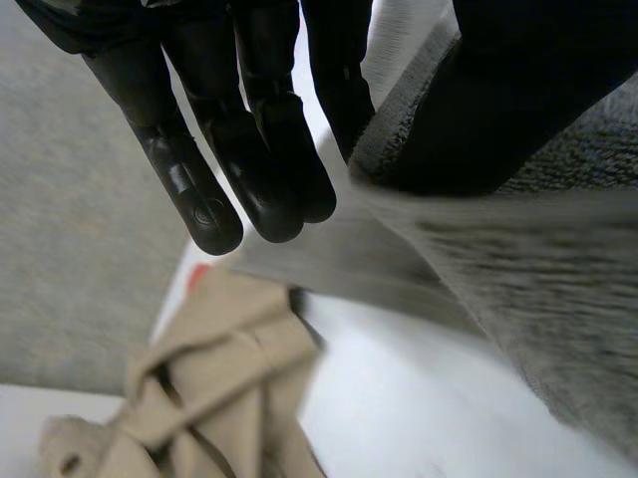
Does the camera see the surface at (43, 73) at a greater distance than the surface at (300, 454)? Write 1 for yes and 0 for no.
1
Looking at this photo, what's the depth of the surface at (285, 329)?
The surface at (285, 329) sits about 26.6 centimetres away.
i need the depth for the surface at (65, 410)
About 56.1 centimetres.
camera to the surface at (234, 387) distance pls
Its depth is about 25.6 centimetres.
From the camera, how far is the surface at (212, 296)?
Depth: 33.2 centimetres.
